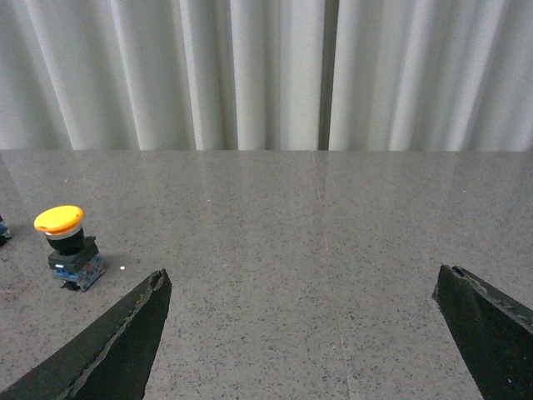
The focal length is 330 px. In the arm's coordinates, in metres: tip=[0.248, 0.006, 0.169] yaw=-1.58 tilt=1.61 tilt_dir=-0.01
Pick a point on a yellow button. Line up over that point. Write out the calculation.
Yellow button: at (60, 220)
Going straight down, the gripper lands: below the picture
Error right in the picture ≈ -0.189 m
Error up in the picture ≈ 0.164 m
Picture right, in the arm's axes = (cos(yaw), sin(yaw)) = (cos(-1.58), sin(-1.58)) = (-0.009, -1.000)
Picture up, in the arm's axes = (-sin(yaw), cos(yaw)) = (1.000, -0.009)
Move = error right × picture right + error up × picture up = -0.189 × (-0.009, -1.000) + 0.164 × (1.000, -0.009) = (0.166, 0.188) m
New position = tip + move = (0.248, 0.006) + (0.166, 0.188) = (0.414, 0.194) m
Distance to move = √(0.166² + 0.188²) = 0.251 m
Lined up to begin with (within 0.02 m)? 0.251 ≥ 0.02, so no
